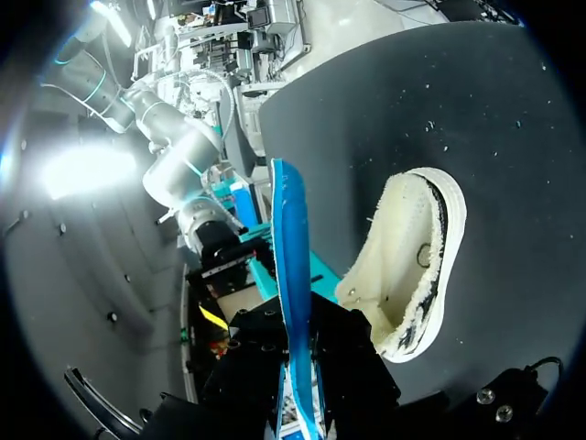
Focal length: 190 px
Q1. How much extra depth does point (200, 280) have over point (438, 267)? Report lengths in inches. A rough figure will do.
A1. around 5 in

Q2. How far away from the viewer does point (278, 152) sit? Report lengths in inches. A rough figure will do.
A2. around 20 in

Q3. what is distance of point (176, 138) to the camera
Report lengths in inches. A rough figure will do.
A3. around 11 in

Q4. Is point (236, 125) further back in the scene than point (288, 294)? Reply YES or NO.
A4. YES

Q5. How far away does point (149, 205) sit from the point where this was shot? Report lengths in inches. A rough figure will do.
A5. around 148 in

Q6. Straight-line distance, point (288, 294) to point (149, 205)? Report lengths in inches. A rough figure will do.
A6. around 206 in

